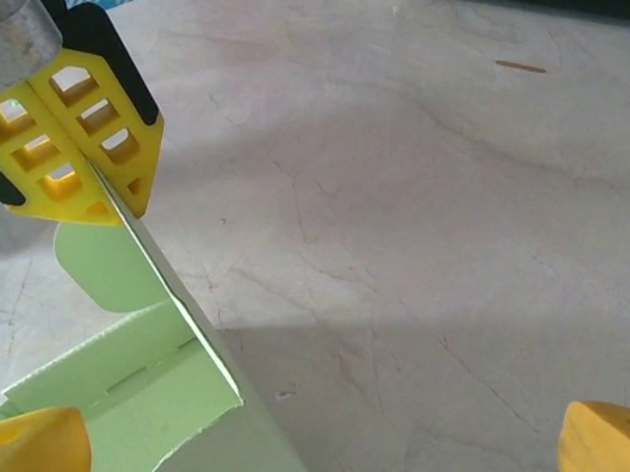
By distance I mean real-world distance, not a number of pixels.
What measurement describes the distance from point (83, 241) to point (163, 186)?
18.8cm

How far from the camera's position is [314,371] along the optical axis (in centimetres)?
30.2

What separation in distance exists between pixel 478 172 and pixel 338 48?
19.7 cm

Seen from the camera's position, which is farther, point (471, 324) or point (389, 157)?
point (389, 157)

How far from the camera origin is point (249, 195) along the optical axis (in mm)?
395

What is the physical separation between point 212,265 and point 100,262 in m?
0.12

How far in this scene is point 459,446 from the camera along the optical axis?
10.49 inches

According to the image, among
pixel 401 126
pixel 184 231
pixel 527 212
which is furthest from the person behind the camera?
pixel 401 126

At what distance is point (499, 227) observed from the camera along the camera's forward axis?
0.34 meters

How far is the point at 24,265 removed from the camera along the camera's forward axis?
384 millimetres

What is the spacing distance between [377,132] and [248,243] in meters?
0.13

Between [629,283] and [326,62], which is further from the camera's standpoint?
[326,62]

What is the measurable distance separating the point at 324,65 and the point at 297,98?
0.05 m

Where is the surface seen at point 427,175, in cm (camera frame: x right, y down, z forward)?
(7.8, -4.2, 38.1)

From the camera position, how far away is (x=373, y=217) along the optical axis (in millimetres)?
364

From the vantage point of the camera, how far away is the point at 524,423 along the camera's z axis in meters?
0.27

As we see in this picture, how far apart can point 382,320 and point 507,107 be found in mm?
204

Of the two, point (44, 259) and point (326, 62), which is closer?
point (44, 259)

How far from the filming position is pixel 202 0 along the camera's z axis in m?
0.59

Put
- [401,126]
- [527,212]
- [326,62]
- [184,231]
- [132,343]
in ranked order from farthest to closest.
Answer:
1. [326,62]
2. [401,126]
3. [184,231]
4. [527,212]
5. [132,343]

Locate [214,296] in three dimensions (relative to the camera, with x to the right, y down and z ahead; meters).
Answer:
(-0.062, 0.037, 0.343)

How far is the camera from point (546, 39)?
0.46 m

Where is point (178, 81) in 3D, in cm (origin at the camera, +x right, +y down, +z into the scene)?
(-12.4, -14.1, 49.9)
